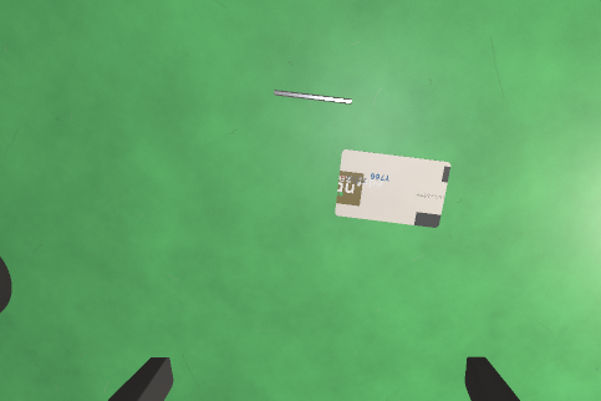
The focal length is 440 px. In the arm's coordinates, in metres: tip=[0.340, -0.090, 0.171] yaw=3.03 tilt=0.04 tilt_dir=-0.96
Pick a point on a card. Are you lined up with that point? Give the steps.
Card: pixel (391, 188)
Spot straight below the gripper: (343, 202)
Offset right in the image: about 0.038 m
Offset up in the image: about 0.010 m
Image right, in the arm's axes = (cos(yaw), sin(yaw)) = (cos(3.03), sin(3.03)) = (-0.994, 0.111)
Image up, in the arm's axes = (-sin(yaw), cos(yaw)) = (-0.111, -0.994)
Move = offset right * image right + offset up * image up = 0.038 * (-0.994, 0.111) + 0.010 * (-0.111, -0.994) = (-0.039, -0.006) m
Target = tip + move = (0.340, -0.090) + (-0.039, -0.006) = (0.301, -0.096) m
Length of the move = sqrt((-0.039)^2 + (-0.006)^2) = 0.039 m
Lined up (within 0.02 m)? 0.039 >= 0.02, so no
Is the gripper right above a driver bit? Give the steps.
Driver bit: pixel (312, 96)
Spot straight below the gripper: (343, 202)
Offset right in the image: about -0.022 m
Offset up in the image: about 0.081 m
Image right, in the arm's axes = (cos(yaw), sin(yaw)) = (cos(3.03), sin(3.03)) = (-0.994, 0.111)
Image up, in the arm's axes = (-sin(yaw), cos(yaw)) = (-0.111, -0.994)
Move = offset right * image right + offset up * image up = -0.022 * (-0.994, 0.111) + 0.081 * (-0.111, -0.994) = (0.013, -0.083) m
Target = tip + move = (0.340, -0.090) + (0.013, -0.083) = (0.353, -0.173) m
Length of the move = sqrt(0.013^2 + (-0.083)^2) = 0.084 m
Lined up (within 0.02 m)? 0.084 >= 0.02, so no
